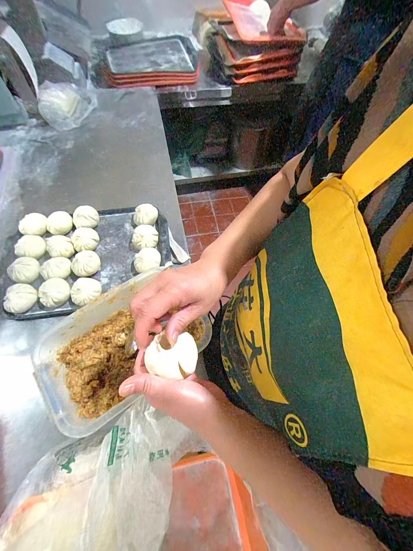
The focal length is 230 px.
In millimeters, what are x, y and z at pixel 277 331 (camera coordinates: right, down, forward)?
(75, 59, 247)

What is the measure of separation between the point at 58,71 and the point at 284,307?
1.19 meters

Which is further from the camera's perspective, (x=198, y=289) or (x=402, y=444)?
(x=198, y=289)

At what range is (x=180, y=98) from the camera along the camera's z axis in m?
1.07

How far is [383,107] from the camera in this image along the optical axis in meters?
0.17

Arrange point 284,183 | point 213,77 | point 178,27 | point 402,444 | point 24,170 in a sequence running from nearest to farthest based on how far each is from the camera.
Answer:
point 402,444
point 284,183
point 24,170
point 213,77
point 178,27

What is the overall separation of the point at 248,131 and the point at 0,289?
1.43 meters

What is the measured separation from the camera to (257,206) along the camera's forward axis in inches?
13.51

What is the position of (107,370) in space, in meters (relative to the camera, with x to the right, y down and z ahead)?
(-0.186, 0.177, 0.438)

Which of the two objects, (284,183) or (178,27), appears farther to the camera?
(178,27)

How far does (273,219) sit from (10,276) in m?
0.61

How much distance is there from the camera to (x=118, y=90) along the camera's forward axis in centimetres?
97.4

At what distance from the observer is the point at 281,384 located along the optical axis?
231 mm

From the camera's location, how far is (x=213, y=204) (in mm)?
1678

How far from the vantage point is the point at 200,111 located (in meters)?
1.17

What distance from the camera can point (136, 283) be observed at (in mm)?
455

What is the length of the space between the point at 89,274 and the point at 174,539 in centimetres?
53.5

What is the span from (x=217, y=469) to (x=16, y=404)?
43.5cm

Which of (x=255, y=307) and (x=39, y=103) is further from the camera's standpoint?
(x=39, y=103)

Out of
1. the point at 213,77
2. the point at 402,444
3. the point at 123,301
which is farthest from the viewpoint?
the point at 213,77

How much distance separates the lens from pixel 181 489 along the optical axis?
0.41 meters

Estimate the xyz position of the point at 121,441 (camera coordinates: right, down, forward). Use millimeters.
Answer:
(-133, 262, 369)

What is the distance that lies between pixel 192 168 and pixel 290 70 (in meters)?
0.70
